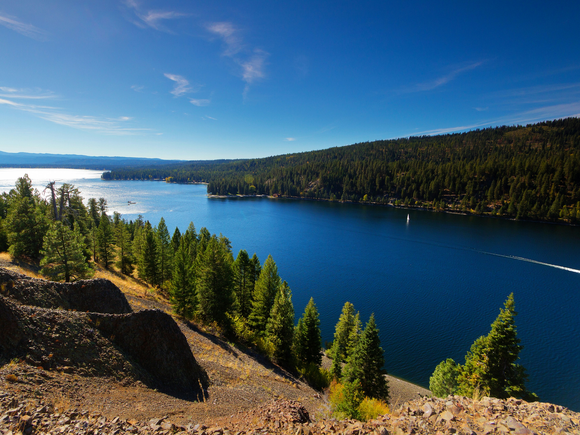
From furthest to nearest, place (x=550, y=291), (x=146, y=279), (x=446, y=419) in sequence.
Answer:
(x=550, y=291), (x=146, y=279), (x=446, y=419)

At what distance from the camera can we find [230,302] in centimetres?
2769

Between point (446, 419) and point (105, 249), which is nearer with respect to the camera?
point (446, 419)

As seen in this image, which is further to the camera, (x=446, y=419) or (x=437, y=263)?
(x=437, y=263)

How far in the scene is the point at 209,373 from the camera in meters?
17.4

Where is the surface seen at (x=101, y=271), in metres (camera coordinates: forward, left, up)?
(37.33, 27.44, -7.88)

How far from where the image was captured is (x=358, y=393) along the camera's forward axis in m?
19.1

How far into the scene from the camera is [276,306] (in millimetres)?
26198

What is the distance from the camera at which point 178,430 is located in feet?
28.5

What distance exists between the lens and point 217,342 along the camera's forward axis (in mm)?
23752

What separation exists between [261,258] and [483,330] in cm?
4055

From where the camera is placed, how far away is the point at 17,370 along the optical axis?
8862mm

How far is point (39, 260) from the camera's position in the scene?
29625mm

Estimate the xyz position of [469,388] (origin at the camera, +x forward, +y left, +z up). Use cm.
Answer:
(2023, -1357, -1294)

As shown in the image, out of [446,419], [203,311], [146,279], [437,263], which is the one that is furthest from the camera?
[437,263]

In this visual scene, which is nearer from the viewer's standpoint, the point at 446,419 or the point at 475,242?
the point at 446,419

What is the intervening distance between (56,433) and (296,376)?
67.1ft

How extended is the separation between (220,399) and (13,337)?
10.0m

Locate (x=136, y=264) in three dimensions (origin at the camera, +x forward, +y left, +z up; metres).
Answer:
(44.67, 26.60, -8.18)

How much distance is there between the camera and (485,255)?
64190 millimetres

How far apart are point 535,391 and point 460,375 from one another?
11.6m

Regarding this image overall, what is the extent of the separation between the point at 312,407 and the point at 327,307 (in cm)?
2238

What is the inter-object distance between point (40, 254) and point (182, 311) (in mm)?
18696
